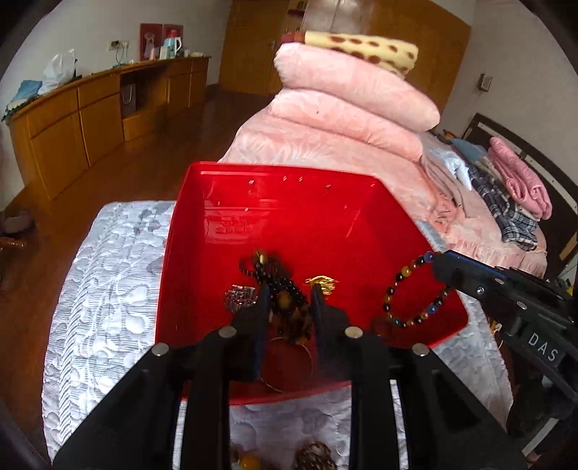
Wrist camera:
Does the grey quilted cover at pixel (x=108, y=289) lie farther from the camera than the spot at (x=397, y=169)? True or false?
False
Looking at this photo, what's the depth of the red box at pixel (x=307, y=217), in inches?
11.8 inches
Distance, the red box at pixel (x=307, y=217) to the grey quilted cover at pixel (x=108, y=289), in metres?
0.259 metres
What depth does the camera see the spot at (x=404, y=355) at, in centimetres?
6.5 centimetres
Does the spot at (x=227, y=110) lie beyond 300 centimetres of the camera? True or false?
False
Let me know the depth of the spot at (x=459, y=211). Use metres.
0.640 metres
